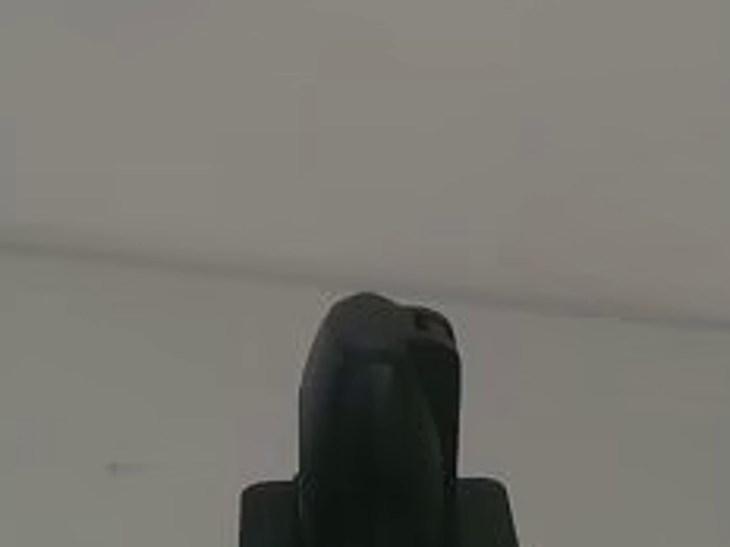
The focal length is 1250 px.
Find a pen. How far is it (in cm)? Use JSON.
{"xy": [379, 410], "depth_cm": 14.9}
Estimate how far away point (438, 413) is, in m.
0.153
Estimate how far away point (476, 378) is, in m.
0.509
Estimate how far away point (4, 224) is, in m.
0.601
